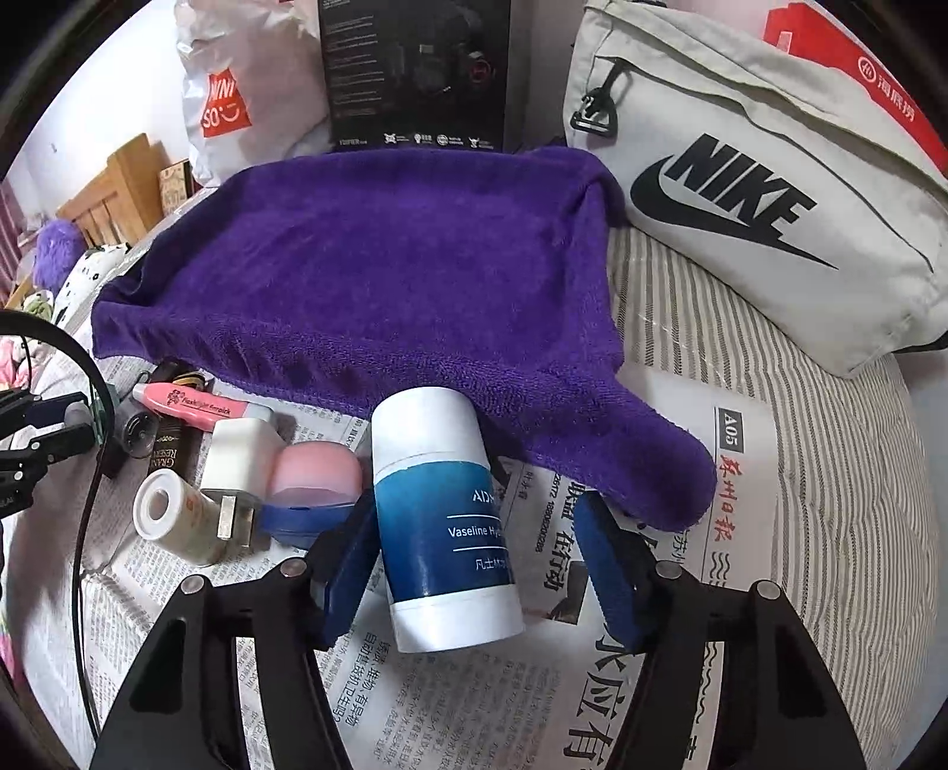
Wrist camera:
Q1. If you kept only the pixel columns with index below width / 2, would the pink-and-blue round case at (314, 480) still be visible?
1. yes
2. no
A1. 1

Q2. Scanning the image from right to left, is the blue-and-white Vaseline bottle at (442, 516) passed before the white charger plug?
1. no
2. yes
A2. 2

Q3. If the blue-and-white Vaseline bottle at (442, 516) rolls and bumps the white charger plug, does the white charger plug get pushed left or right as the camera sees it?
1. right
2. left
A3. 2

